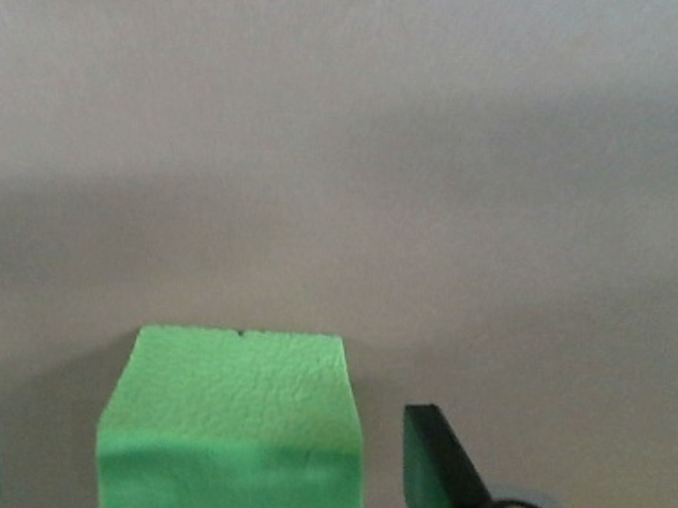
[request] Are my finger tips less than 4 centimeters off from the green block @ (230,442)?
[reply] yes
